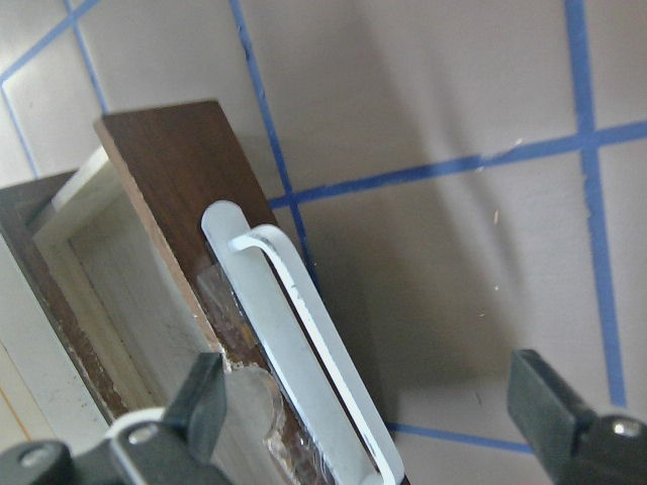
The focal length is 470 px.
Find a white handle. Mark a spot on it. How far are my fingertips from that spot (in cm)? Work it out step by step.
Where the fingertips would meet: at (365, 355), depth ≈ 15.9 cm
White handle: at (246, 268), depth ≈ 24.8 cm
Forward = object depth - fingertip depth = 24.8 - 15.9 = 8.9 cm
Right of the fingertips ≈ -5.6 cm
Down from the fingertips ≈ -2.4 cm
Total distance = sqrt(forward^2 + right^2 + down^2) = sqrt(8.9^2 + (-5.6)^2 + (-2.4)^2) = 10.8 cm
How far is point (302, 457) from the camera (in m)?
0.246
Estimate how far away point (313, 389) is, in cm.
25.4
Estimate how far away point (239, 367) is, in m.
0.236
